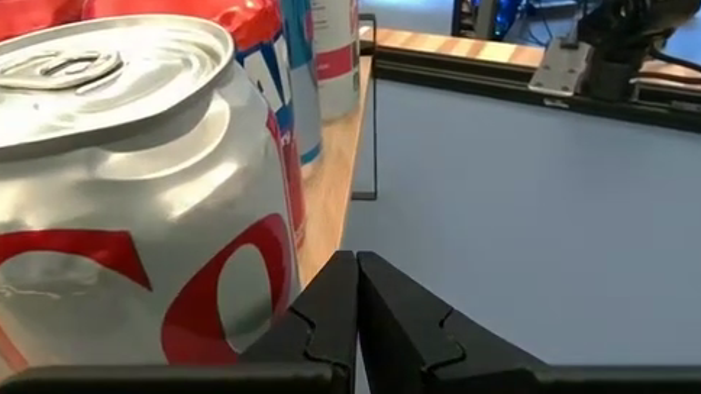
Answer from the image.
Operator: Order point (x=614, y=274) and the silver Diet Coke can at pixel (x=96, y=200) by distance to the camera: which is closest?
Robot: The silver Diet Coke can at pixel (x=96, y=200) sits closer.
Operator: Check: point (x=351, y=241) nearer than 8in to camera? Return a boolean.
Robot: False
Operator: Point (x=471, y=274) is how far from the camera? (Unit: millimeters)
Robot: Roughly 427mm from the viewpoint.
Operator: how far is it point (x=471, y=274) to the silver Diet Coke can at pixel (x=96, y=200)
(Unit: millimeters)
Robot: The distance is about 391mm.
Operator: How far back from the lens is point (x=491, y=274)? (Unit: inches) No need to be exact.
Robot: 17in from the camera.
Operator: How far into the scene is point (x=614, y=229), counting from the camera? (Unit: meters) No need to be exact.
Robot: Roughly 0.47m.
